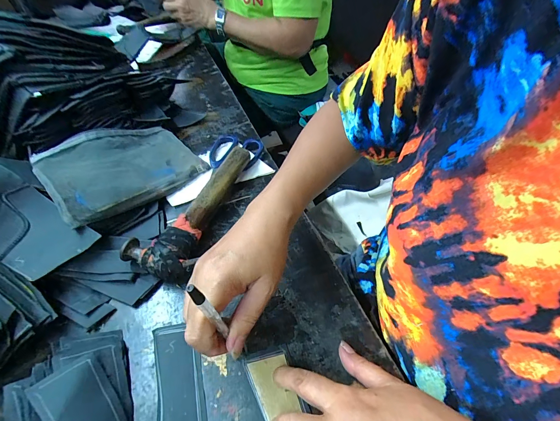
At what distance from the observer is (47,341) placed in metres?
0.307

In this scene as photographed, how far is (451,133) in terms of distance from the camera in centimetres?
19.6

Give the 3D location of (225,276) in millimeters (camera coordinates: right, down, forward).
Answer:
(-43, 51, 220)

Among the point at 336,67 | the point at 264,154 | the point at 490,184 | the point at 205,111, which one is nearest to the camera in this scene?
the point at 490,184

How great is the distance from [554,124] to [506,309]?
4.14 inches

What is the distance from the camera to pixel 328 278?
1.082ft

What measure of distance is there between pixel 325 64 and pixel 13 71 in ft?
2.465

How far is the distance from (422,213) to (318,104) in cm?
80.5

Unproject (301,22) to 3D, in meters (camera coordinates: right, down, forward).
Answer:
(0.053, -0.456, 0.684)

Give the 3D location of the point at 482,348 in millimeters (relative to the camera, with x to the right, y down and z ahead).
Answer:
(136, 93, 189)

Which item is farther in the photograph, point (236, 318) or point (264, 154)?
point (264, 154)

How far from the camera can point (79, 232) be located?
13.59 inches

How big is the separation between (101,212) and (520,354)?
0.432 metres

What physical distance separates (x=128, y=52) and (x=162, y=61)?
0.081 meters

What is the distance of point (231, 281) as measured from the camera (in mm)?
221

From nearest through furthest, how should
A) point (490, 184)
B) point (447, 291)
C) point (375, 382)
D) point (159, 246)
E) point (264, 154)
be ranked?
point (490, 184), point (447, 291), point (375, 382), point (159, 246), point (264, 154)

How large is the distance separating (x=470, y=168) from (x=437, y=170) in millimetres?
20

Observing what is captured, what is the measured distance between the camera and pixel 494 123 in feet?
0.561

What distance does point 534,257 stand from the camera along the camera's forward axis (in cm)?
15.2

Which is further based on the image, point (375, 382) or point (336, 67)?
point (336, 67)

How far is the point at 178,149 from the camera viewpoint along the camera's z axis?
18.53 inches

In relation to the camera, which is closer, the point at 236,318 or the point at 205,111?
the point at 236,318

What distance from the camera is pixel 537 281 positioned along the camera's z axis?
151 millimetres
